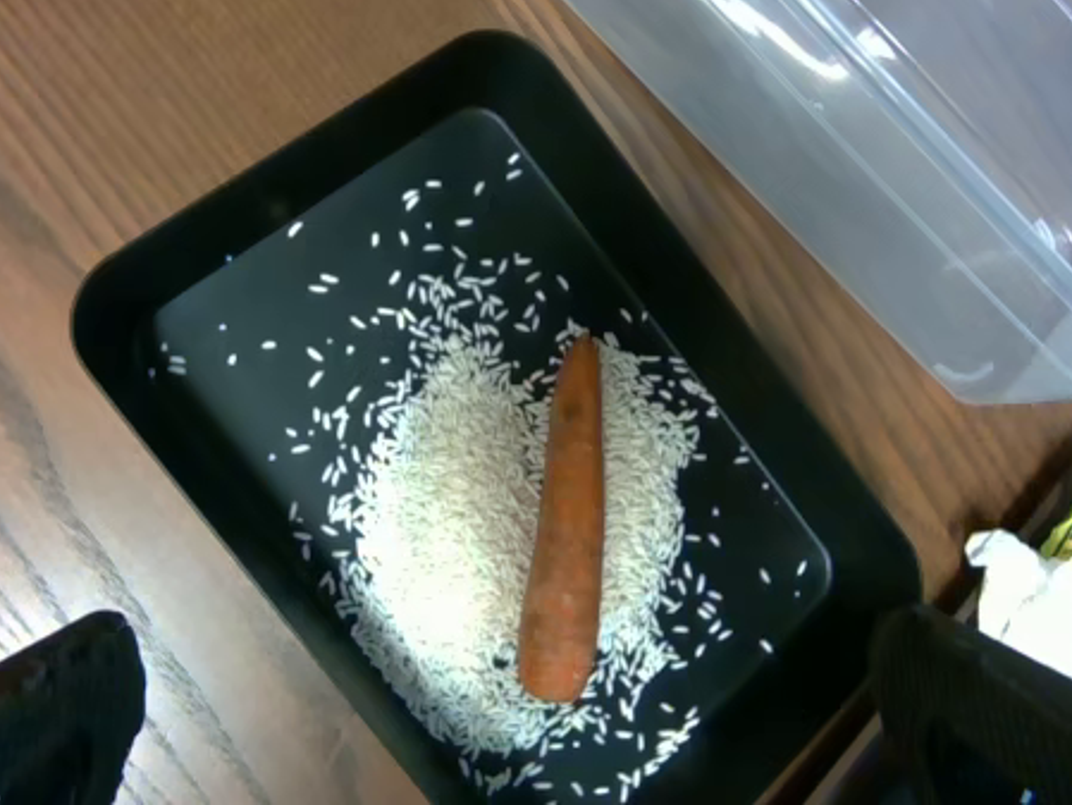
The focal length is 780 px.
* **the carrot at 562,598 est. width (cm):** 2.2
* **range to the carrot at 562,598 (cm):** 26.4
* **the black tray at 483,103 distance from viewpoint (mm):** 304
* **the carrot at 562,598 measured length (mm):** 131
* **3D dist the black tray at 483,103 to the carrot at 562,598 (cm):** 18.8
